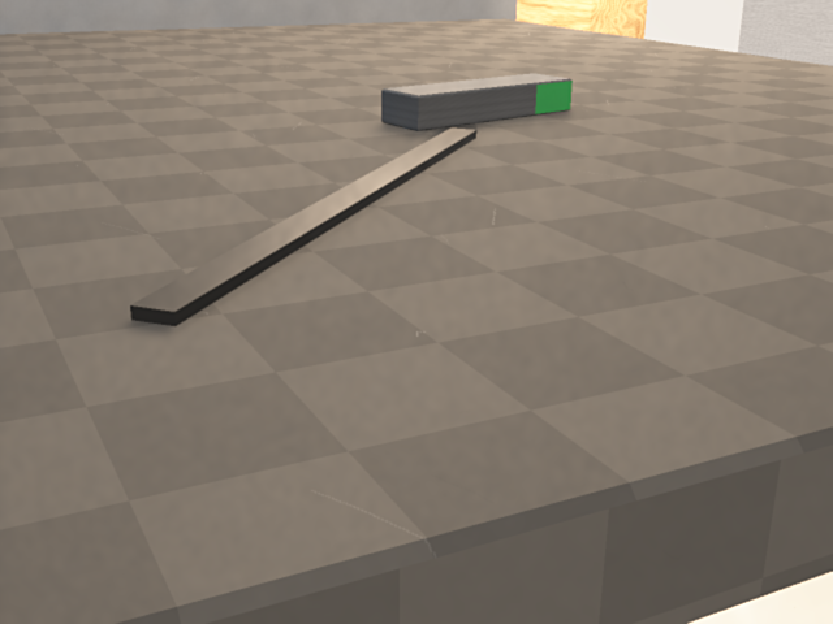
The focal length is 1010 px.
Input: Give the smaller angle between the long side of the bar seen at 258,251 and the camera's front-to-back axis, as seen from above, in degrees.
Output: 19
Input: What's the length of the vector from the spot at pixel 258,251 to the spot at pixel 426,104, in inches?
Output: 7
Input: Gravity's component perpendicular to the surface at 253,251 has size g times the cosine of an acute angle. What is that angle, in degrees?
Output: 0
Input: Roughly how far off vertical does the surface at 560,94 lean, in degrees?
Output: 0
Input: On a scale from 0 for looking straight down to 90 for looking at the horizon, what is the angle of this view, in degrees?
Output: 70
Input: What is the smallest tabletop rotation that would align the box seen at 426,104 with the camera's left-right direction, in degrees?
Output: 39
